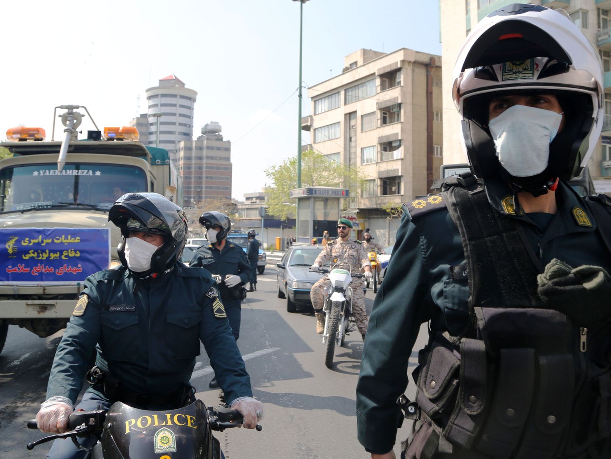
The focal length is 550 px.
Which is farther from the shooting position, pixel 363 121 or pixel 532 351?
pixel 363 121

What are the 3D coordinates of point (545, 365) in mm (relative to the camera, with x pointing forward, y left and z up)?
(1476, -645, -366)

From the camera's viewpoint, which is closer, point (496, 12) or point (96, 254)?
point (496, 12)

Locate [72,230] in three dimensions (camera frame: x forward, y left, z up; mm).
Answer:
(6317, 2685, -13)

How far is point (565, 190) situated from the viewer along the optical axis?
188 centimetres

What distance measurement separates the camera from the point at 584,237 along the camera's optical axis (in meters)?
1.74

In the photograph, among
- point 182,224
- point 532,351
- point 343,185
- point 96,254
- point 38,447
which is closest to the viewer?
point 532,351

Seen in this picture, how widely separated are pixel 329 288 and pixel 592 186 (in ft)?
12.3

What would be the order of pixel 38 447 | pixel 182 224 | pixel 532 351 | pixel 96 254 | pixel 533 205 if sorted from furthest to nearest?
1. pixel 96 254
2. pixel 38 447
3. pixel 182 224
4. pixel 533 205
5. pixel 532 351

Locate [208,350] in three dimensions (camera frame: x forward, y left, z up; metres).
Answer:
(2.92, 0.52, -0.65)

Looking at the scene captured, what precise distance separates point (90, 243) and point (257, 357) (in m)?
2.92

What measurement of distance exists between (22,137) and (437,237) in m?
7.42

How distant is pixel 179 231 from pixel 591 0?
123 feet

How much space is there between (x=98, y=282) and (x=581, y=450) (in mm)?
2373

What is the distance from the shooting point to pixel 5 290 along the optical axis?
613 cm

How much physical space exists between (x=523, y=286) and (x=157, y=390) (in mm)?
1975

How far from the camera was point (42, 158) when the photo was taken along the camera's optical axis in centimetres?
739

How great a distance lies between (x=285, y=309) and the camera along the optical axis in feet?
43.0

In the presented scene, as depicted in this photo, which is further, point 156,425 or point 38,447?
point 38,447

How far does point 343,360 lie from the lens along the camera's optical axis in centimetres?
767

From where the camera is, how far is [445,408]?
1615mm

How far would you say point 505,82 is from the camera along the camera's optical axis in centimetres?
179

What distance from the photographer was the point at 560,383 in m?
1.48
